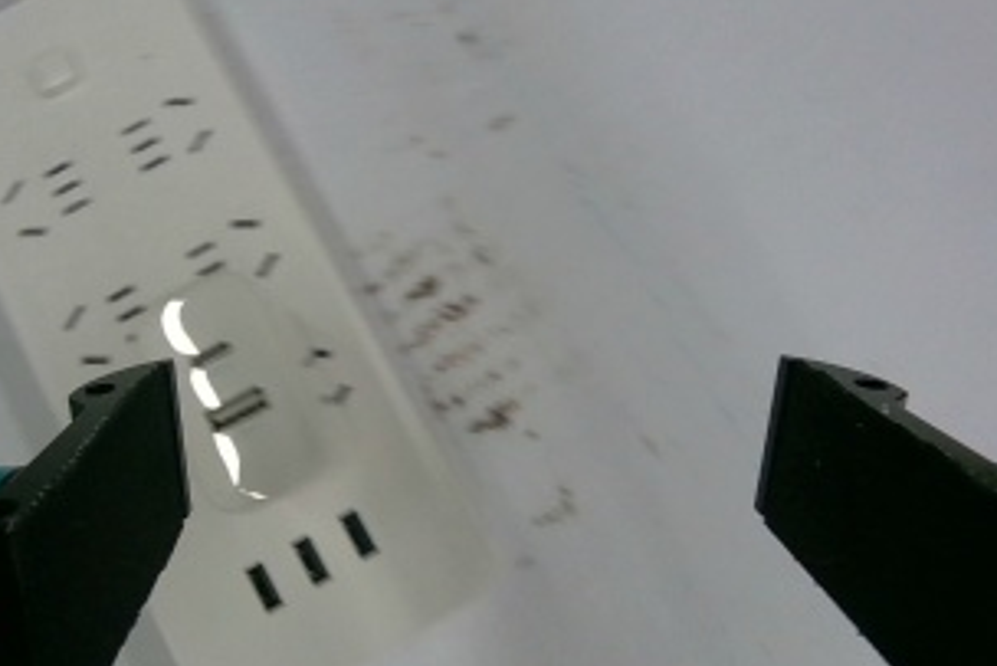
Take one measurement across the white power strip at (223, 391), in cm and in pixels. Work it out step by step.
Actual size ≈ 21.0 cm
Opposite edges: (20, 4), (363, 657)
Size in the image = √((363 − 20)² + (657 − 4)²) = 738 px
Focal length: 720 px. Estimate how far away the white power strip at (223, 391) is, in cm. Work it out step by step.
Depth = focal length × actual size ÷ size in the image = 720 × 21.0 ÷ 738 = 20.5 cm
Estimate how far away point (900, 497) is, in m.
0.08
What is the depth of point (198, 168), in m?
0.20
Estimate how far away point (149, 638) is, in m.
0.21
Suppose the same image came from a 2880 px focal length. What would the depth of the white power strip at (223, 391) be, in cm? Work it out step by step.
Depth = focal length × actual size ÷ size in the image = 2880 × 21.0 ÷ 738 = 82.0 cm
